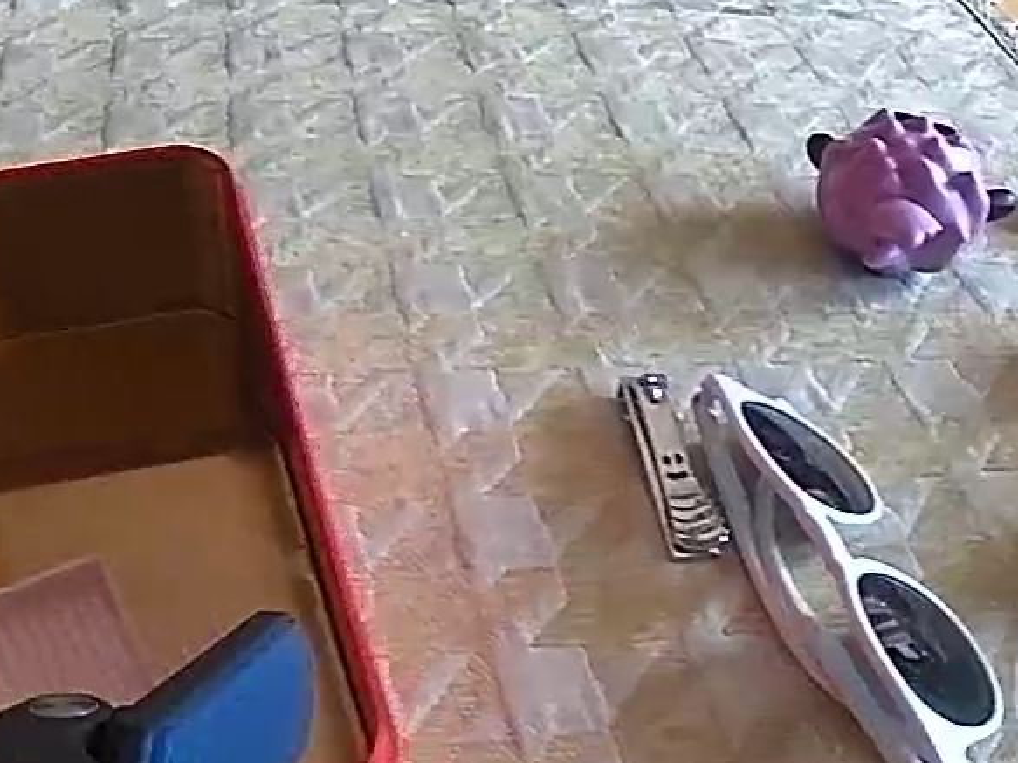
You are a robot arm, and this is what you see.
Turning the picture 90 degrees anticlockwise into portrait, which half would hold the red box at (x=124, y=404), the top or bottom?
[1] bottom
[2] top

1

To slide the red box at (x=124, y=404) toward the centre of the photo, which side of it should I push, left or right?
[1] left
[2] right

1

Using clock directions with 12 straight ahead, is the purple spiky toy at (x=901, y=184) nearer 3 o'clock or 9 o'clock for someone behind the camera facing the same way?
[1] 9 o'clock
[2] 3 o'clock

2

